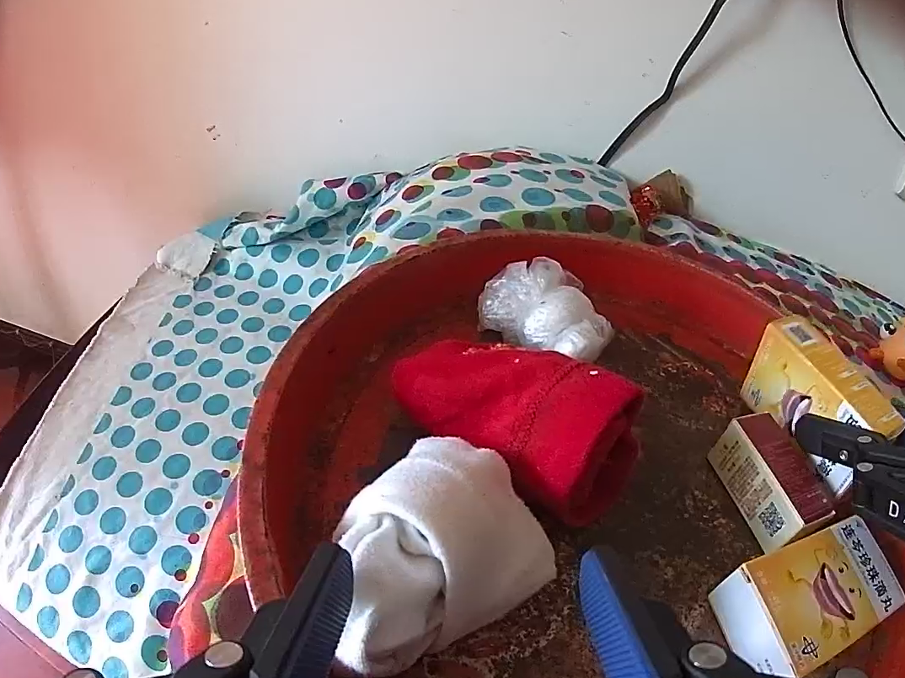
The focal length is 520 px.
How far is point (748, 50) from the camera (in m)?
0.309
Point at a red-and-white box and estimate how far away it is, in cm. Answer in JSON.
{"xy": [768, 483], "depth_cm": 19.5}
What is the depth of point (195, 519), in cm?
33.3
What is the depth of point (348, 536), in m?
0.142
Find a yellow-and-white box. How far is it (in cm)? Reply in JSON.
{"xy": [811, 600], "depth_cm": 15.3}
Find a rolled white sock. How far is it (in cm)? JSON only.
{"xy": [440, 550], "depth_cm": 13.5}
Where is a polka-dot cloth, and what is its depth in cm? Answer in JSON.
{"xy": [136, 424], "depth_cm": 37.8}
